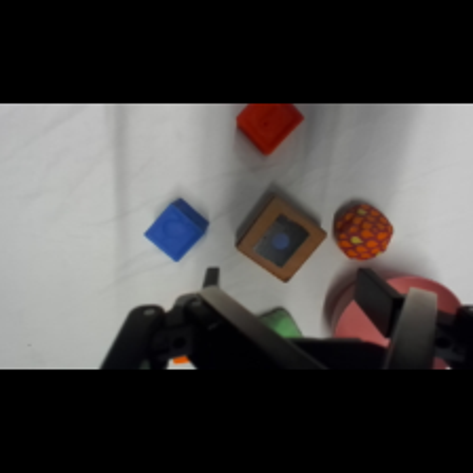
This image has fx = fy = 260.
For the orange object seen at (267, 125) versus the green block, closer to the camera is the orange object.
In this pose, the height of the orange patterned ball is 2.0 inches.
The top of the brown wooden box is 1.5 inches above the table.
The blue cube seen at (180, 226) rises 1.9 inches from the table.
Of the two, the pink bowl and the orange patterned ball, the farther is the pink bowl.
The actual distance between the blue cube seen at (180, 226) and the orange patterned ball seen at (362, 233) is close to 9.1 inches.
